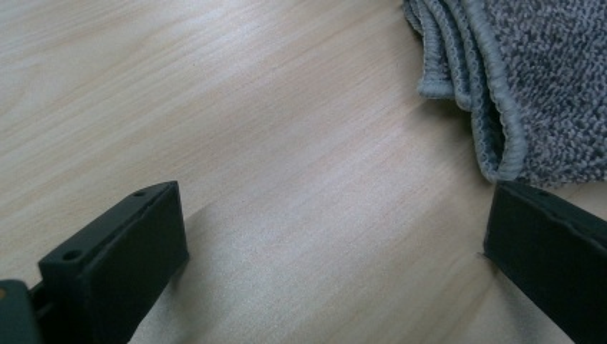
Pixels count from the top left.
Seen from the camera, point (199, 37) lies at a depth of 14.0 cm.
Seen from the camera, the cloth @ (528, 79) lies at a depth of 9.5 cm.
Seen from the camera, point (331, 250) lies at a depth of 9.8 cm.
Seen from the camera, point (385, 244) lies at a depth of 9.9 cm.
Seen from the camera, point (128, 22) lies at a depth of 14.5 cm.
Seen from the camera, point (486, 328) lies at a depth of 8.8 cm.
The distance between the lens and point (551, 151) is 9.2 cm.
